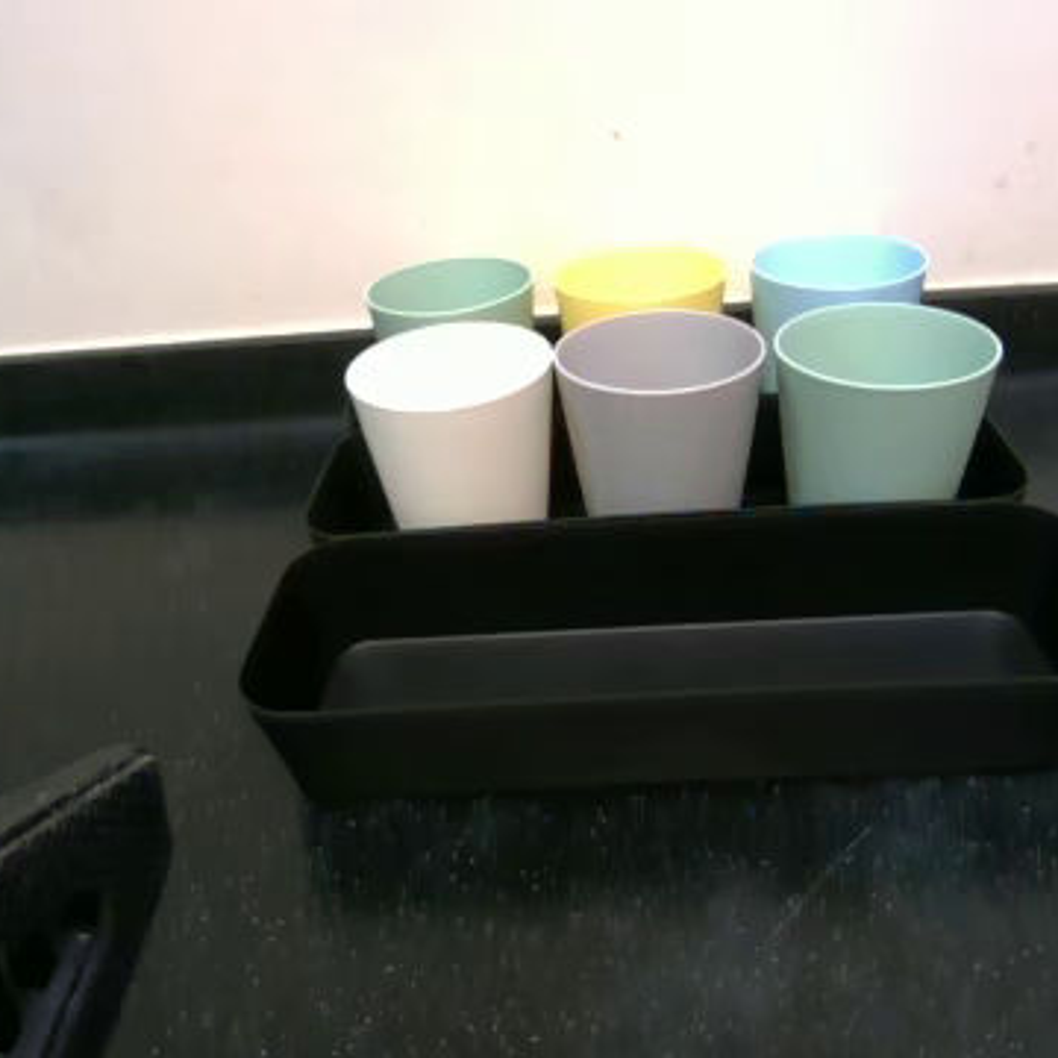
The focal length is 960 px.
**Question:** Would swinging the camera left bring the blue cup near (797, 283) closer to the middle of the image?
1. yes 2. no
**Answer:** 2.

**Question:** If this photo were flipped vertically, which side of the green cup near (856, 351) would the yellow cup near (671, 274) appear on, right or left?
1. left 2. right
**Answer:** 1.

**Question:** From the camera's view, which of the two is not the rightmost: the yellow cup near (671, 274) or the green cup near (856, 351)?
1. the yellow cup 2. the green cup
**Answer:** 1.

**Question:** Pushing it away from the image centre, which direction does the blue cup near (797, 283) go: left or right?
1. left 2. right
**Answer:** 2.

